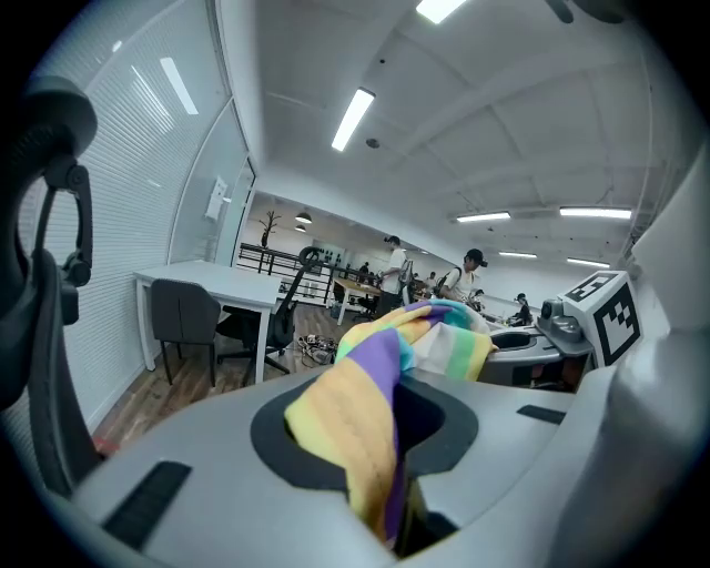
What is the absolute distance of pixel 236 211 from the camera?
231.4cm

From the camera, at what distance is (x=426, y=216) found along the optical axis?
4402 millimetres

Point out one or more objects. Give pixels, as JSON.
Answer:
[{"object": "cloth", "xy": [366, 412]}]

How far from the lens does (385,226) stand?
402.6 centimetres

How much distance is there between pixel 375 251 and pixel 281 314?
14.533 feet

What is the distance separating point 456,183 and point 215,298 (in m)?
4.50

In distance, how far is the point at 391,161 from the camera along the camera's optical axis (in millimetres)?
3241

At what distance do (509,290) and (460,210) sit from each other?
3130mm

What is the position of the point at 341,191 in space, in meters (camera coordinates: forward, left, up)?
(3.444, 0.347, 1.999)

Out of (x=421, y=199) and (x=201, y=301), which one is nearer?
(x=201, y=301)

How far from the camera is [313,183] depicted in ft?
10.45

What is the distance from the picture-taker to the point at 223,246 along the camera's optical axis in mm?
2171

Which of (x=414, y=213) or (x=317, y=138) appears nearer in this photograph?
(x=317, y=138)

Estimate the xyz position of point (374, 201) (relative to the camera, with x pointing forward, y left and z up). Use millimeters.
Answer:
(3775, -421, 1921)

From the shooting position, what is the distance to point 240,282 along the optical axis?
46.05 inches

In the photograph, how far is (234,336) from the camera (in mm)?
1014

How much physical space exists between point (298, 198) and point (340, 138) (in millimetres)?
1582

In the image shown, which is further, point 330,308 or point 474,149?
point 330,308
